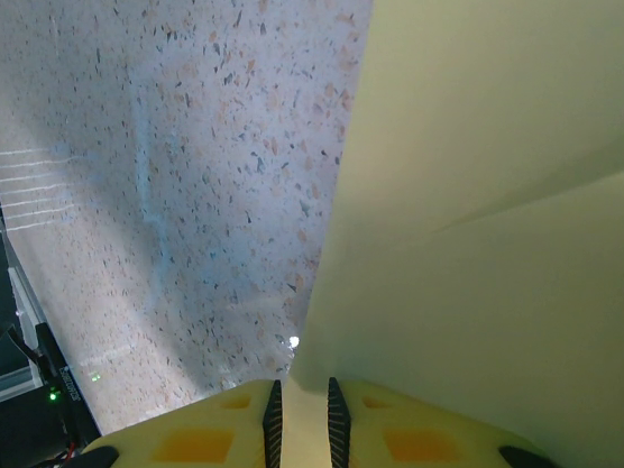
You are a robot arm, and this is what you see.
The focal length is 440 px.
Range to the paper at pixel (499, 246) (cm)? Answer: Roughly 6.1cm from the viewpoint.
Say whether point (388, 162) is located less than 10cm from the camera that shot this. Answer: yes
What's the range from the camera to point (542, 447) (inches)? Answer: It's 2.5in away.
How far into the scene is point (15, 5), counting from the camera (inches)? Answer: I'd say 9.8in.
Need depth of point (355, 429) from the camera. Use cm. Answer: 6.7cm from the camera.
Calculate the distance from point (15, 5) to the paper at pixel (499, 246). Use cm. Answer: Just about 30.4cm.
